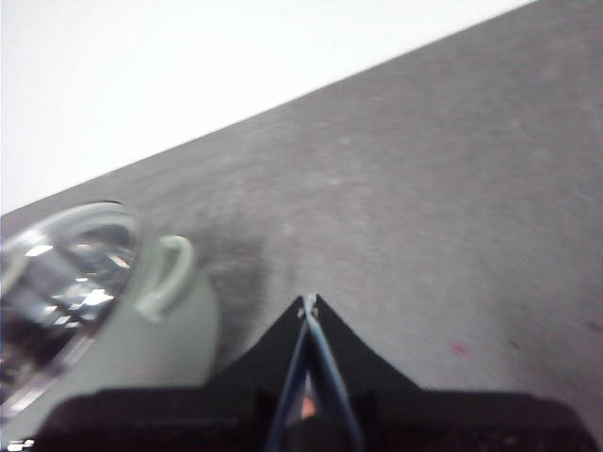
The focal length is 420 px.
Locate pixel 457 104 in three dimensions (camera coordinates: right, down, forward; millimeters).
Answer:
(183, -149, 526)

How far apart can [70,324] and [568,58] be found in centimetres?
62.4

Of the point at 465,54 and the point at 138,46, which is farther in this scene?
the point at 138,46

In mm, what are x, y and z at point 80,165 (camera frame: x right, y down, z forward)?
(-455, -118, 850)

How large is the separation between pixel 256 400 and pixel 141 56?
0.759 meters

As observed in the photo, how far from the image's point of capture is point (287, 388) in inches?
3.36

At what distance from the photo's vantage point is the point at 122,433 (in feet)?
0.171

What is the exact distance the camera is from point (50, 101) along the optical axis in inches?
29.82

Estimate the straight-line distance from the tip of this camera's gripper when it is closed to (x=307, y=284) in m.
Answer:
0.290

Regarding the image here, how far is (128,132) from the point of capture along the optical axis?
79.6cm

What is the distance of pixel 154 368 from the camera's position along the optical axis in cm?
32.0

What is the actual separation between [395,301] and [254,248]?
0.638 ft

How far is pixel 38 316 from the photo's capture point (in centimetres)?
40.8

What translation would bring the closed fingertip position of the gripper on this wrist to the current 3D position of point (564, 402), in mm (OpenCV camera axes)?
(158, 84, 129)

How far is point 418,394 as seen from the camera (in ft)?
0.190

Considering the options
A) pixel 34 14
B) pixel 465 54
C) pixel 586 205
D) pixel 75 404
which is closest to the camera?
pixel 75 404

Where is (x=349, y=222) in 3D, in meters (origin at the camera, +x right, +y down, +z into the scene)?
(0.043, -0.002, 0.459)

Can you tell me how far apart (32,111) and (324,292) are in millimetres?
688

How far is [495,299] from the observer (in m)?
0.327

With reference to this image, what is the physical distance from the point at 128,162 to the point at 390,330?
0.683 meters

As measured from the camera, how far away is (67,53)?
27.58 inches

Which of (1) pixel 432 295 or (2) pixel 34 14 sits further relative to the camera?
(2) pixel 34 14

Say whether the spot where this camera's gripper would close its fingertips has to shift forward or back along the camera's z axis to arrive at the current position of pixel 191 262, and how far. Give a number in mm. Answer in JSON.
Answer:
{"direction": "forward", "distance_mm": 194}

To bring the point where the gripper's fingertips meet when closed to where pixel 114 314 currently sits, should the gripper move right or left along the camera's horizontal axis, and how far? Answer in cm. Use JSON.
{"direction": "left", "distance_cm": 13.5}

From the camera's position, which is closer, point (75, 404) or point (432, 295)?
point (75, 404)

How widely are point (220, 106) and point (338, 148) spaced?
291mm

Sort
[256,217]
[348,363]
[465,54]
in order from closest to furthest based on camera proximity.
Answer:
[348,363] < [256,217] < [465,54]
